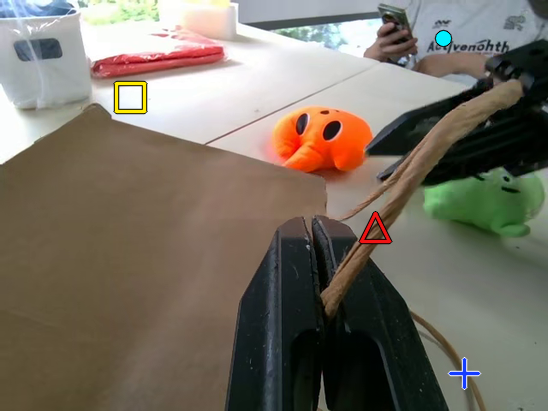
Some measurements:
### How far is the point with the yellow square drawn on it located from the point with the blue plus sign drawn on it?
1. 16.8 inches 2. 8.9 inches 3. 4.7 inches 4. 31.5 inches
1. 16.8 inches

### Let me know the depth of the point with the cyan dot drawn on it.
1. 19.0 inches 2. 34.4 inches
2. 34.4 inches

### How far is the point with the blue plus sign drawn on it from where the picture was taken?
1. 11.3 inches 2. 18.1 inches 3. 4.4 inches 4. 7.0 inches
4. 7.0 inches

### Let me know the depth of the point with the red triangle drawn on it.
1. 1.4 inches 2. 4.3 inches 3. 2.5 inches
3. 2.5 inches

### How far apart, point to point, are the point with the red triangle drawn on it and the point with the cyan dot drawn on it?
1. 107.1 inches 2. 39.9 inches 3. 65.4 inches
2. 39.9 inches

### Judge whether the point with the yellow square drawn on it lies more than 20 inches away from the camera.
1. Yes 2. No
2. No

